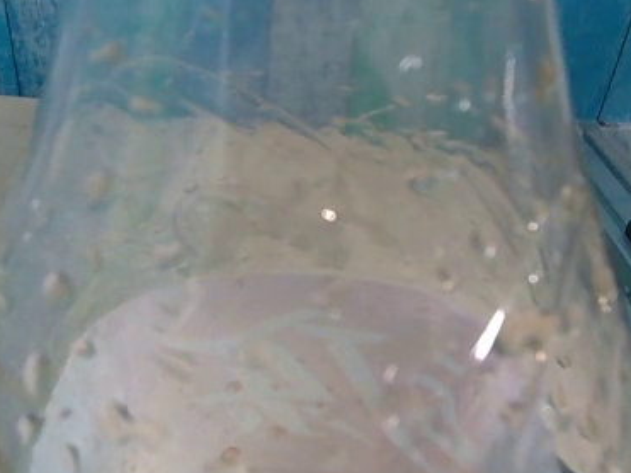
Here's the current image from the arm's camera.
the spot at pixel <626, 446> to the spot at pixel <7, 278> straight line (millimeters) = 321
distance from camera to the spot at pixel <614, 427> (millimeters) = 316
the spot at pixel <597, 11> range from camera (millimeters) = 594
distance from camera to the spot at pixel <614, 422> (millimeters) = 319
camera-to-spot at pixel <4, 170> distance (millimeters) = 463
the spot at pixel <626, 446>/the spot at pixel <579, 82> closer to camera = spot at pixel <626, 446>
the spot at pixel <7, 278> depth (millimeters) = 354
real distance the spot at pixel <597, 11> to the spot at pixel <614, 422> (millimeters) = 413
